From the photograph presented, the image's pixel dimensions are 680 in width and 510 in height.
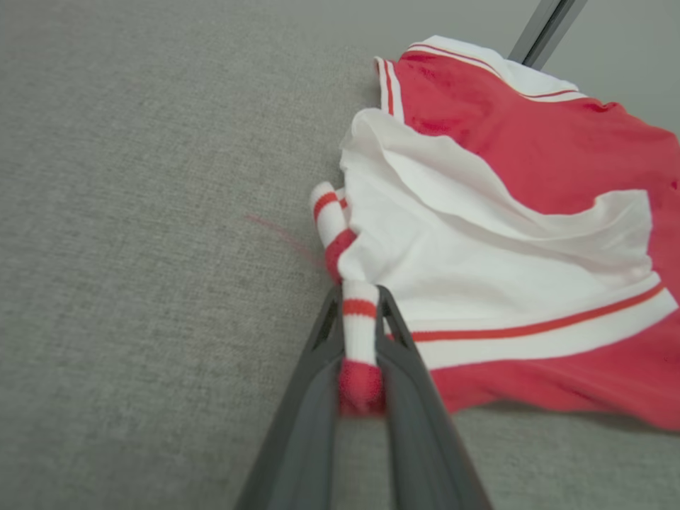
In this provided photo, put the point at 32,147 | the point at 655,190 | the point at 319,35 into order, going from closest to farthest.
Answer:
the point at 32,147
the point at 655,190
the point at 319,35

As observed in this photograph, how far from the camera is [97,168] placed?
0.14 m

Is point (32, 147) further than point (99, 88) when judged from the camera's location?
No

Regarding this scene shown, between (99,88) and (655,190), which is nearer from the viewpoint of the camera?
(99,88)

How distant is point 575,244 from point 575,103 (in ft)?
0.63

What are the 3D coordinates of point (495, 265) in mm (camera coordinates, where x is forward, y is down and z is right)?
(133, 4, 62)

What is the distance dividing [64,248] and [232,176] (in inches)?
2.47

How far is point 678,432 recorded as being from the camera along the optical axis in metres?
0.13

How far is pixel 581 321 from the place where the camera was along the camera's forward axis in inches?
5.00

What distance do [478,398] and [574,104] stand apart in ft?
0.88

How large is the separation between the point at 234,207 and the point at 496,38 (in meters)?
0.66

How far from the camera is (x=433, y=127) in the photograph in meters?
0.20

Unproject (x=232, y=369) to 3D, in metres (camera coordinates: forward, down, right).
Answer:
(0.104, 0.034, -0.031)

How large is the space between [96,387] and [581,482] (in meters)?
0.15

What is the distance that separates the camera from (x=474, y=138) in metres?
0.19

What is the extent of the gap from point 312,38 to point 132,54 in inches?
4.82

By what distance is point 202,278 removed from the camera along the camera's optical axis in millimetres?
119

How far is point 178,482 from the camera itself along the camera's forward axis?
0.284ft

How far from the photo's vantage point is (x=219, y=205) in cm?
13.8

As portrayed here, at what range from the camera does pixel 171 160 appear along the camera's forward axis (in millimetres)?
147

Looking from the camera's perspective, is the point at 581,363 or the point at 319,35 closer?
the point at 581,363

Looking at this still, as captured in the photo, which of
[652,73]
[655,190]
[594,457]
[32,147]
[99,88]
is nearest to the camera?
[594,457]

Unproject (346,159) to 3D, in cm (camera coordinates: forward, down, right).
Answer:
(15.7, -4.3, 0.4)
